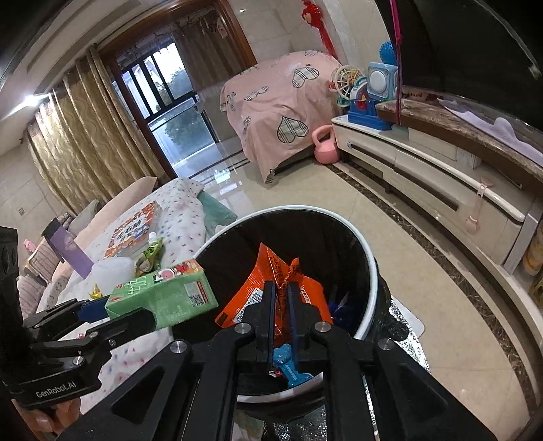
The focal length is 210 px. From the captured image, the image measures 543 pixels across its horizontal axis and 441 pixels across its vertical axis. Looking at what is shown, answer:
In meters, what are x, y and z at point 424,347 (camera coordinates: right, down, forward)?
(0.434, 0.336, 0.423)

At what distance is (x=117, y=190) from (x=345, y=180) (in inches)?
95.06

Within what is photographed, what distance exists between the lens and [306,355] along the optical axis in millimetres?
67

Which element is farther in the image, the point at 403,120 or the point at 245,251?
the point at 403,120

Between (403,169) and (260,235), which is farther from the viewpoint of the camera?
(403,169)

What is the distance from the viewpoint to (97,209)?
1.761 meters

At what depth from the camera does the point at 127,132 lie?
158.2cm

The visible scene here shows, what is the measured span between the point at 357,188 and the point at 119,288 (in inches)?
44.36

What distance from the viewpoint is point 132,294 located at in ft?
0.385

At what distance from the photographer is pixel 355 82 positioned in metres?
0.915

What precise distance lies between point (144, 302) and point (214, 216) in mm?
611

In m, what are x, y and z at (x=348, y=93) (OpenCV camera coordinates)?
(0.437, -0.842, 1.009)

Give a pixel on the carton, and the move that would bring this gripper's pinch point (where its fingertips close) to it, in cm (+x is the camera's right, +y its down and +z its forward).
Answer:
(163,295), offset (-8.0, 0.8, -0.3)

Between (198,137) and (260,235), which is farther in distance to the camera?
(198,137)

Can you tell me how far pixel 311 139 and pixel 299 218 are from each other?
48.15 inches

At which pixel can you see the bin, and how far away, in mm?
[372, 271], 138 mm

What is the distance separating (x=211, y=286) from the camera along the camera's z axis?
24.5cm

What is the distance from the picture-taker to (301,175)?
136.8cm

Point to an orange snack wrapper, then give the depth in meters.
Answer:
[256, 277], 0.139 meters

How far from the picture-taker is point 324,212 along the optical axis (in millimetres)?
204
